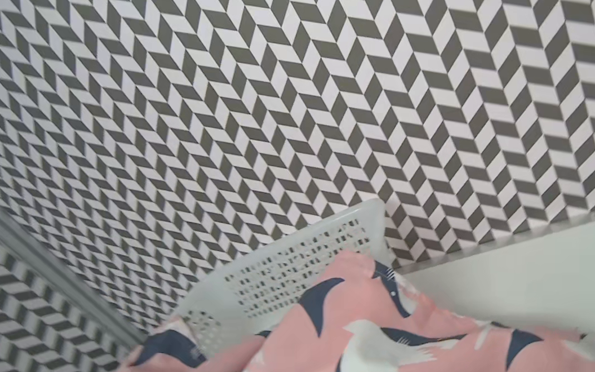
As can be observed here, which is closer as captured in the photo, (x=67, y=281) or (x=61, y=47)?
(x=61, y=47)

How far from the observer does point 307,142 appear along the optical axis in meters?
0.487

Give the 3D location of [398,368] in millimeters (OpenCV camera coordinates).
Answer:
(82, 136, 289)

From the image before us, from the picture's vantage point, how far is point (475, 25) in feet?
1.108

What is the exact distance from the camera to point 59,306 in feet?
2.785

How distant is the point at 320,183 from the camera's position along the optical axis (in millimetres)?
513

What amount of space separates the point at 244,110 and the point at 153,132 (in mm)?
148

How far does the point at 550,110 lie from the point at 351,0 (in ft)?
0.754

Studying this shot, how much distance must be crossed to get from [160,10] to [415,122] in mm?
309

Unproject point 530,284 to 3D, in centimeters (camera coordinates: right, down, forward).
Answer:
(24.8, 9.8, 35.7)

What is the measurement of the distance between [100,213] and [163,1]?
395 mm

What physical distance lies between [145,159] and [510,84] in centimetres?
50.3

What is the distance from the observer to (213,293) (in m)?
0.614

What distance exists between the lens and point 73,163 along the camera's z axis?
2.171 feet

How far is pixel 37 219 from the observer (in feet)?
2.535

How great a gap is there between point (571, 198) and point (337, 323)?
0.299 m

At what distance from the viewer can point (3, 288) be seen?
0.790 metres

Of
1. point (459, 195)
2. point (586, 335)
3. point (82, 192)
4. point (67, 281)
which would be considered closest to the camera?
point (586, 335)

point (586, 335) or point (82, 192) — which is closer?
point (586, 335)

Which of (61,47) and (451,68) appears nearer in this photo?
(451,68)

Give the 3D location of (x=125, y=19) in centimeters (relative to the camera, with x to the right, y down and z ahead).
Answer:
(-18.9, -17.9, 47.5)

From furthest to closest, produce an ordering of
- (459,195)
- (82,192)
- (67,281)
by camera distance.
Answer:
(67,281), (82,192), (459,195)

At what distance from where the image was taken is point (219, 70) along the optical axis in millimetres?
470
